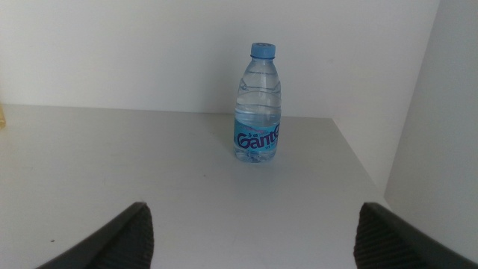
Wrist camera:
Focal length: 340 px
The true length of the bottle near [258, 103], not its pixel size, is 16.9 centimeters.
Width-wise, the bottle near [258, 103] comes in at 6.2 centimeters.
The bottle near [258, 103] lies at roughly 47.2 centimeters from the camera.
